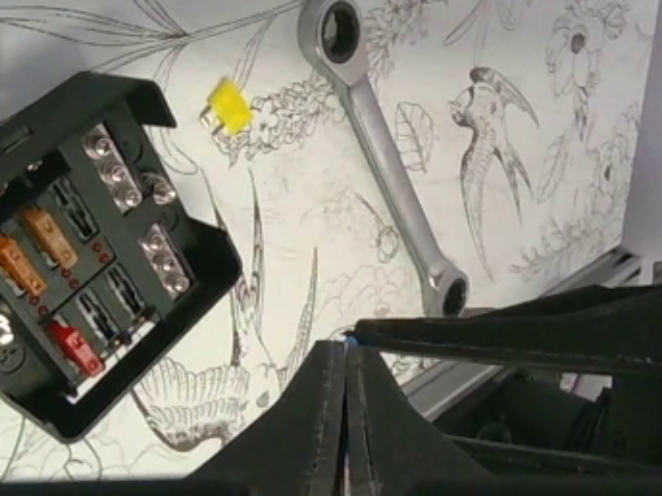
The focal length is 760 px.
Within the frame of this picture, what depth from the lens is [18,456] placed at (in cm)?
26.4

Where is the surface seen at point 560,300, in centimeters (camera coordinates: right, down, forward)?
(5.9, 1.4, 19.2)

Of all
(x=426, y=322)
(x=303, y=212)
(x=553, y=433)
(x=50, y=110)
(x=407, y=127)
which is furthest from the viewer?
(x=553, y=433)

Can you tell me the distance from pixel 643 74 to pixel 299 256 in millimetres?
457

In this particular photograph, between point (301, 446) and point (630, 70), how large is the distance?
631 millimetres

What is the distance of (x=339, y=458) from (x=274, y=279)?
0.846ft

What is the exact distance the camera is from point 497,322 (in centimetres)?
15.3

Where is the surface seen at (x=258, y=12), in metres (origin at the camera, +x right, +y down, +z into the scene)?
(-0.028, -0.093, 0.301)

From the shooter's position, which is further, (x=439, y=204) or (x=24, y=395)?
(x=439, y=204)

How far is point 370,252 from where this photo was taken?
401 millimetres

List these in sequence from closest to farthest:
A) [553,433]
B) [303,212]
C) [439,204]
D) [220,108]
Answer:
[220,108] → [303,212] → [439,204] → [553,433]

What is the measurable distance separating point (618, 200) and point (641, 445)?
55.2 cm

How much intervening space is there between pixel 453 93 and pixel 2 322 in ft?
0.934

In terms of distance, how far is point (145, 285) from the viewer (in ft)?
0.841

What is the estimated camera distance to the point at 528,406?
541 mm

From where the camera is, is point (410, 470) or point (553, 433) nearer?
point (410, 470)

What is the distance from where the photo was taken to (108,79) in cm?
23.6

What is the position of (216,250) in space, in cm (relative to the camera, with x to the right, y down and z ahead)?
(-4.1, 0.1, 27.6)

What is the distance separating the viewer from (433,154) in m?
0.427

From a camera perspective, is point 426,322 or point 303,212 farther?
point 303,212

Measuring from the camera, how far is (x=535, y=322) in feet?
0.495

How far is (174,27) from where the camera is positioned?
273 mm

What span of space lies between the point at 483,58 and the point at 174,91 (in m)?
0.229
